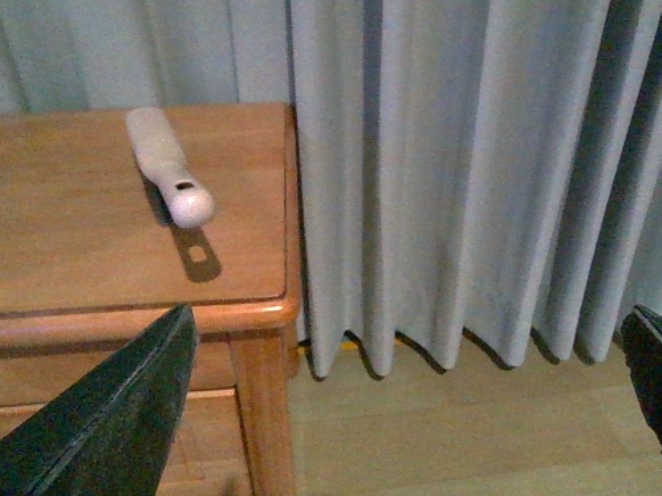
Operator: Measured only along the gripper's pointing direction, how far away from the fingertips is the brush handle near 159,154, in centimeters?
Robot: 34.0 centimeters
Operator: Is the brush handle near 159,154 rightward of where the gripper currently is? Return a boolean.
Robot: false
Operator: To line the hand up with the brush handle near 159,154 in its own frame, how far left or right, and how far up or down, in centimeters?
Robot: left by 18.4 centimeters / down by 12.0 centimeters
